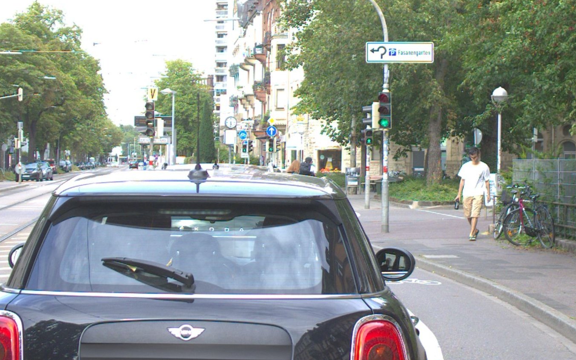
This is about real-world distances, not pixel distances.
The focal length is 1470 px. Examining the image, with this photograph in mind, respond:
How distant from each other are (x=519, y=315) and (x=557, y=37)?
587 cm

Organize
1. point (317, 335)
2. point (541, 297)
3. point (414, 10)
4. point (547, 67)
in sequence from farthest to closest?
point (414, 10) → point (547, 67) → point (541, 297) → point (317, 335)

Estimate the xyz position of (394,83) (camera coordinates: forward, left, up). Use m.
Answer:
(52.85, -3.82, 3.47)

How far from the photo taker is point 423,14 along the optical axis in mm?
52090

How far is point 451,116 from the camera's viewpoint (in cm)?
5448

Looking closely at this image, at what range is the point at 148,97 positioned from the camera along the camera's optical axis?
151ft

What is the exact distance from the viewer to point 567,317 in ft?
45.0

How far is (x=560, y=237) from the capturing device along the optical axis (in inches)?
966

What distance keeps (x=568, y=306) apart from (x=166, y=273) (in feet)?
33.0

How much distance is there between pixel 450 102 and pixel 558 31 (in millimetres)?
35642

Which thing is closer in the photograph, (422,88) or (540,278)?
(540,278)

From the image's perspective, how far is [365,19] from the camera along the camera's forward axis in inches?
2100

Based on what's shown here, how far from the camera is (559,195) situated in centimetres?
2560

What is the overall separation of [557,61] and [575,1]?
1882mm

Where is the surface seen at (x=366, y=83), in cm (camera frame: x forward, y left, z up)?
(5254, -281, 345)

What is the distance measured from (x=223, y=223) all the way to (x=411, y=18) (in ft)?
155

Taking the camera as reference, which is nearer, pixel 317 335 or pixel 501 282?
pixel 317 335

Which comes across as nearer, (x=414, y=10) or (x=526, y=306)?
(x=526, y=306)

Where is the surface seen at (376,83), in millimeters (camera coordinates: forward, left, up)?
(54629, -3278, 3576)

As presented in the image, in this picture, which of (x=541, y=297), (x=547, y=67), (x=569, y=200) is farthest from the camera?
(x=569, y=200)

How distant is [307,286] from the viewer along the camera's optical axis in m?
4.82

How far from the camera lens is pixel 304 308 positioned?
4708 millimetres

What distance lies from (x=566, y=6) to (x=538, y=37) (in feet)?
4.54
